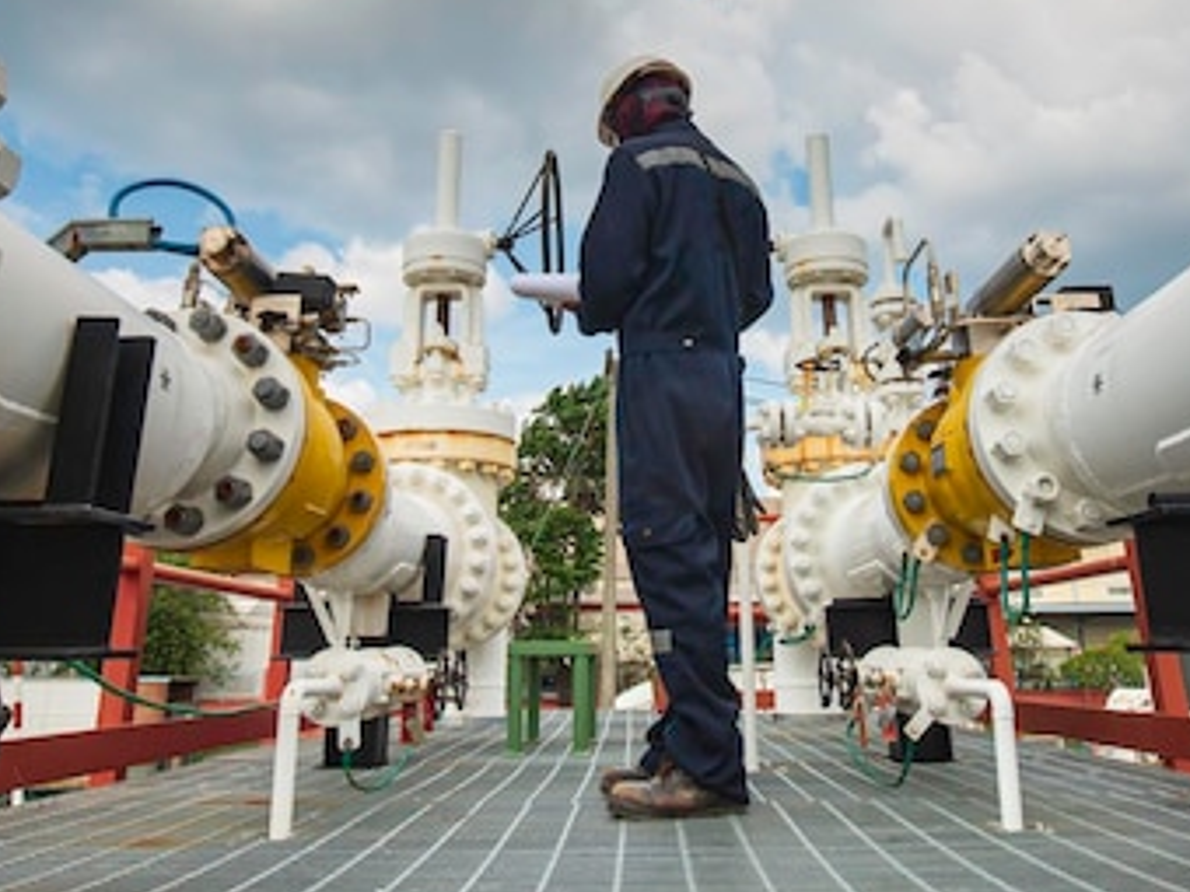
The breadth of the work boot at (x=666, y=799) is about 0.12 meters.
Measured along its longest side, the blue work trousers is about 1.00 meters.
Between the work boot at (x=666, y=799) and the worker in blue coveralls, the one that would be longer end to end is the worker in blue coveralls.
